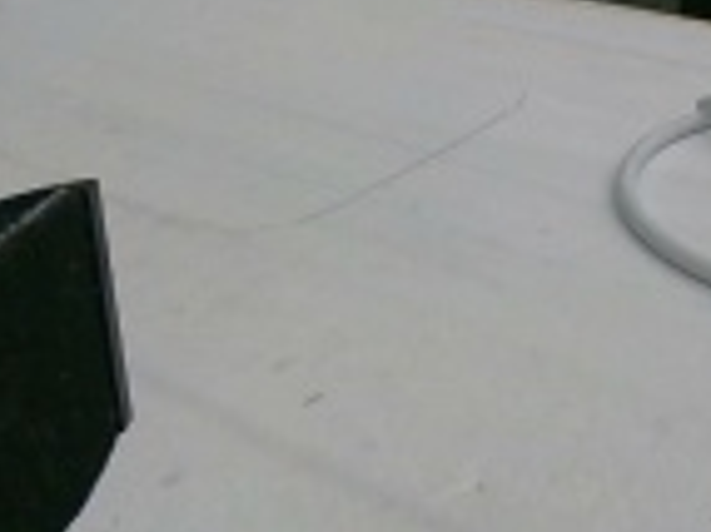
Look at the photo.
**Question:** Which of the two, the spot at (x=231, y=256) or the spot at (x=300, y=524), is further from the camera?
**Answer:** The spot at (x=231, y=256).

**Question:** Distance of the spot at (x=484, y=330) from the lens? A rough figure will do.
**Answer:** About 24 centimetres.

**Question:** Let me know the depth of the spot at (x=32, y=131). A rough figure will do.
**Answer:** About 37 centimetres.

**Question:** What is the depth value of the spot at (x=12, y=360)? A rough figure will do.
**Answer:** About 8 centimetres.

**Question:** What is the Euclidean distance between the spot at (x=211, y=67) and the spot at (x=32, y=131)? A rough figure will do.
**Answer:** About 8 centimetres.

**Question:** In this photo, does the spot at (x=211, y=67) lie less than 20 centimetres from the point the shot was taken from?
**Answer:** Nope.

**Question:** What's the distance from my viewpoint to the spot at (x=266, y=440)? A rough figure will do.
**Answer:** About 22 centimetres.

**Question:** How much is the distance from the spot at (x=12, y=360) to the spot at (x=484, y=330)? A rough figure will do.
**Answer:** About 17 centimetres.

